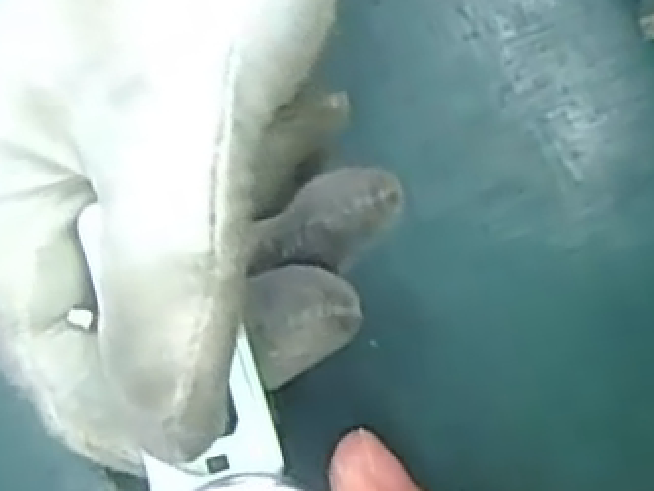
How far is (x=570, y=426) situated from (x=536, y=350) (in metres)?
0.02

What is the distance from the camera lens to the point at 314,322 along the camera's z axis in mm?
208

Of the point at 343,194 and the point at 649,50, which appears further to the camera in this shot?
the point at 649,50

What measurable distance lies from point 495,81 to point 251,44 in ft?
0.41

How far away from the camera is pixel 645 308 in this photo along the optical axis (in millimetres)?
291

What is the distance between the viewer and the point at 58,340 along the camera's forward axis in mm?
206

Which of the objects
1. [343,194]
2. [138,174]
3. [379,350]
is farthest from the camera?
[379,350]

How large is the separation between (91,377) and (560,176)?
0.14 meters

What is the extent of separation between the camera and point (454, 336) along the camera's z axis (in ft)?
0.93

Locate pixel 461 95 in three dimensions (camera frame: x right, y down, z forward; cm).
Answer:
(3.4, -3.8, 29.9)

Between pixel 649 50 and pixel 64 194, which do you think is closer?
pixel 64 194

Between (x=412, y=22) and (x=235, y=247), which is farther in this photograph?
(x=412, y=22)

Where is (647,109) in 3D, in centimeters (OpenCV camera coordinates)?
(8.0, -3.4, 29.8)

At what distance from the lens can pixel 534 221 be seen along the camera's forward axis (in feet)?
0.95

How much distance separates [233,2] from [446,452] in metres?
0.13

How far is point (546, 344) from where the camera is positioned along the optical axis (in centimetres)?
28.8

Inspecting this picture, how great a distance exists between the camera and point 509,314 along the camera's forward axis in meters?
0.29

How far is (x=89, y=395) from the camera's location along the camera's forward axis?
8.18 inches

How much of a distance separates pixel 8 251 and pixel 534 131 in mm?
146

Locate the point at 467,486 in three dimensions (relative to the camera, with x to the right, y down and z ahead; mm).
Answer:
(33, 56, 275)

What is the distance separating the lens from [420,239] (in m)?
0.29

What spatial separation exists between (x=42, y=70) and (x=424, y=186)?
0.403 feet

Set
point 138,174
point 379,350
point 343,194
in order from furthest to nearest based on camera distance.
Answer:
point 379,350, point 343,194, point 138,174
